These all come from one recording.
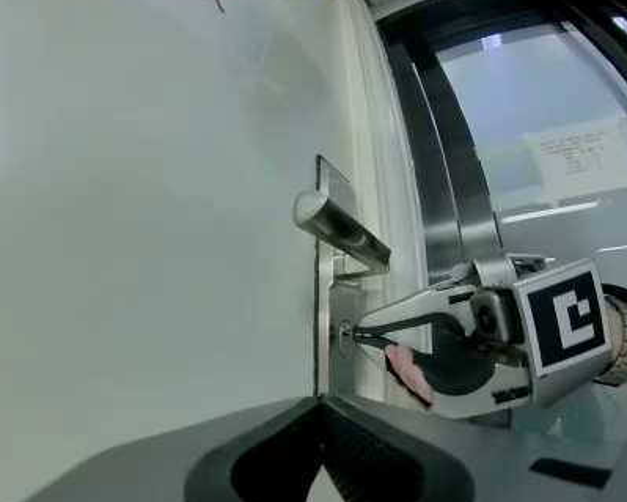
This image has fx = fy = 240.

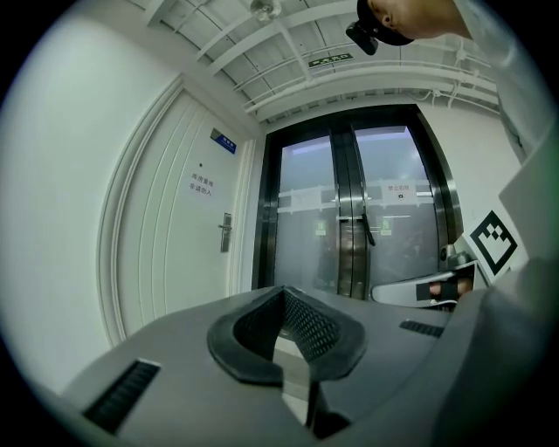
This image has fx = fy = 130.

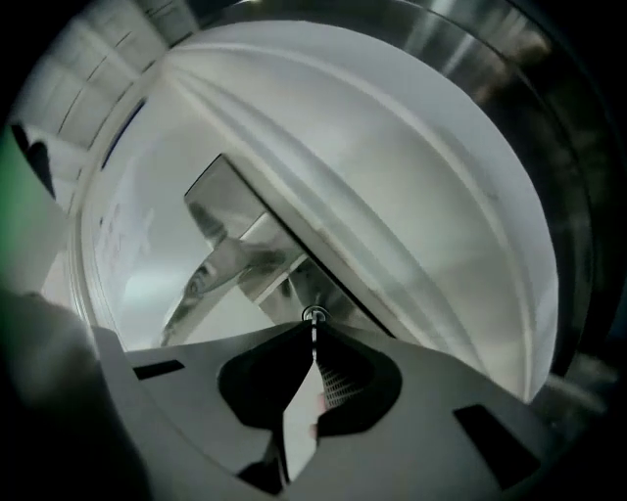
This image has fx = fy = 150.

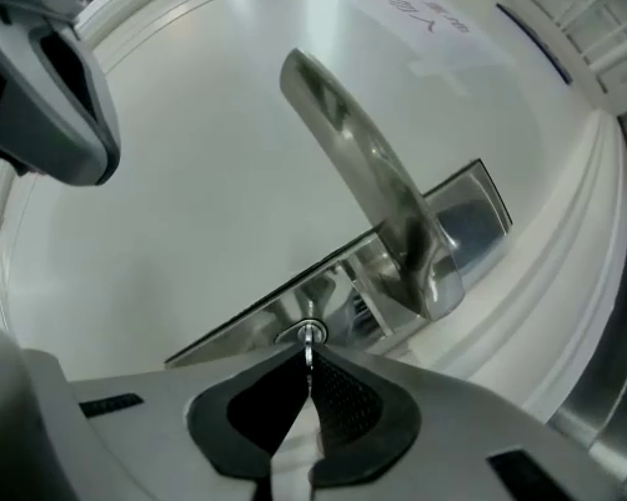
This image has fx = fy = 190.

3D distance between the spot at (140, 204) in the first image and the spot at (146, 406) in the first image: 10.8 cm
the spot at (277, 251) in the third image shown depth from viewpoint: 11.8 cm
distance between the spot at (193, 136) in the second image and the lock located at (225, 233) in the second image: 81.6 cm
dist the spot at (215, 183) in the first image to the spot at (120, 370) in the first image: 12.8 cm
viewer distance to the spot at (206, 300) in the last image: 13.0 cm
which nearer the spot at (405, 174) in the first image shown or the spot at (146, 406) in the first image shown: the spot at (146, 406) in the first image shown
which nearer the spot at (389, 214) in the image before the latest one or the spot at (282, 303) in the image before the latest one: the spot at (389, 214) in the image before the latest one
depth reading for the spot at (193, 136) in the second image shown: 78.2 cm
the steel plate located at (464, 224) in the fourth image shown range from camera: 12.2 cm
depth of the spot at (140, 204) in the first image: 11.5 cm
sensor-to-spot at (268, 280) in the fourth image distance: 13.0 cm
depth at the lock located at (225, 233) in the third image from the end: 106.7 cm
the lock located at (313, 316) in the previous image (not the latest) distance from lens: 11.6 cm
